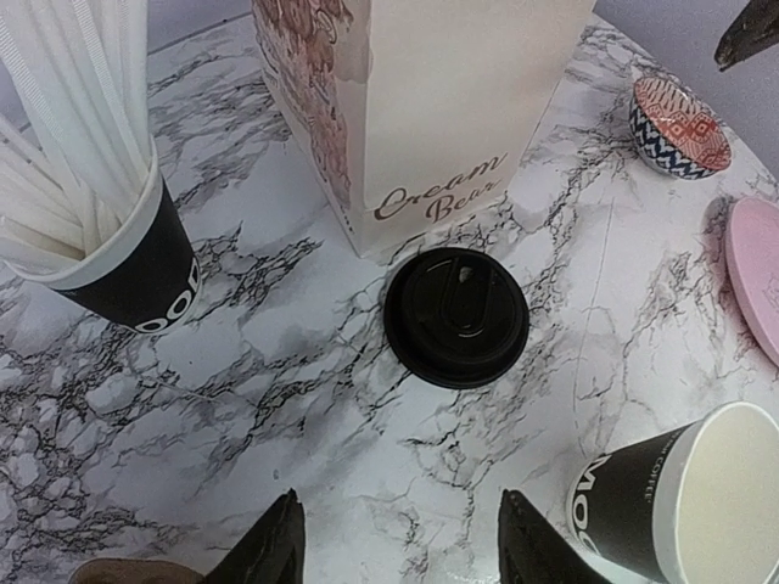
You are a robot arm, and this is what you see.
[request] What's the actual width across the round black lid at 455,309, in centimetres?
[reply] 8.7
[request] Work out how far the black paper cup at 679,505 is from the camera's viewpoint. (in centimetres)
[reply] 11.0
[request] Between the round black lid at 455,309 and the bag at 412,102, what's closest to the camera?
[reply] bag
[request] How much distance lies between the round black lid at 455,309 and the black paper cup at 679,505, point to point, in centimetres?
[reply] 15.6
